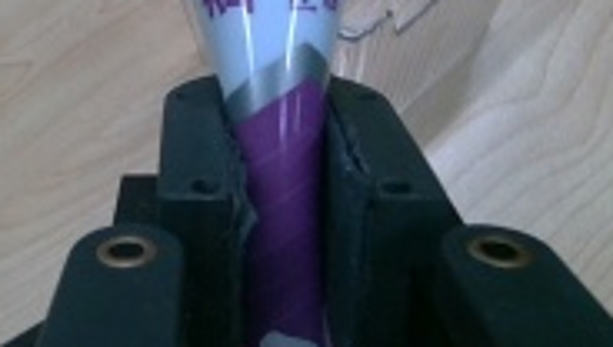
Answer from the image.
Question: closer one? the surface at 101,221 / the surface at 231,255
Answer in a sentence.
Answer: The surface at 101,221 and the surface at 231,255 differ in depth, and the closer of them is the surface at 231,255.

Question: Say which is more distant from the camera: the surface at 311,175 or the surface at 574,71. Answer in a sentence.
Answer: Checking the surface at 311,175 against the surface at 574,71, the farther from the camera turns out to be the surface at 574,71.

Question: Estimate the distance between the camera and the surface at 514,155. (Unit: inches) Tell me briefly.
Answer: The surface at 514,155 sits 11.4 inches from the camera.

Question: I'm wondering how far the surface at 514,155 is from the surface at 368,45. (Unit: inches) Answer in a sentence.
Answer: Going straight from the surface at 368,45 to the surface at 514,155 covers 4.3 inches.

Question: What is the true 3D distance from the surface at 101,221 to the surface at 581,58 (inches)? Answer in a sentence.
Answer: The actual distance between the surface at 101,221 and the surface at 581,58 is close to 7.9 inches.

